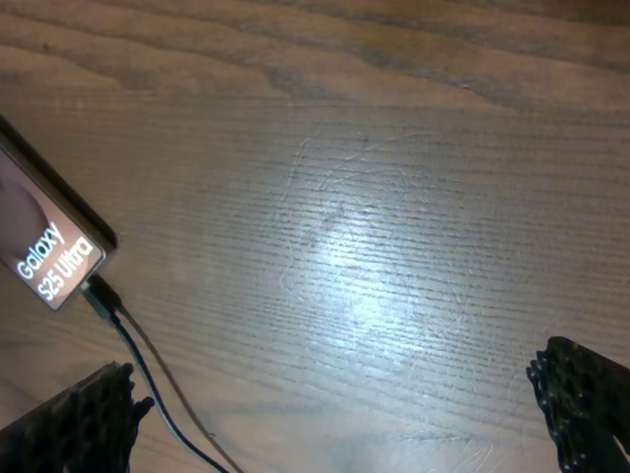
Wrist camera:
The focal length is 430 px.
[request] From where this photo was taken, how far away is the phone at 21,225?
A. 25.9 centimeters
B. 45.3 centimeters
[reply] A
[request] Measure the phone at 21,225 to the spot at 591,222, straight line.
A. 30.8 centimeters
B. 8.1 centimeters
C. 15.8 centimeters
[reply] A
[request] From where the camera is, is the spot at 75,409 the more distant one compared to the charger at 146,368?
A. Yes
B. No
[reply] B
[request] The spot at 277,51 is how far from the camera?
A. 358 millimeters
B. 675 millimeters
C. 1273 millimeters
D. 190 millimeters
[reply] D
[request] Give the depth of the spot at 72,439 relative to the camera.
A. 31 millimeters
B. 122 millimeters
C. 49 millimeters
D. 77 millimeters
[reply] D
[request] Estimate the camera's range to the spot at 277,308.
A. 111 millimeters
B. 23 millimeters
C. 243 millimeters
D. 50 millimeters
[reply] C
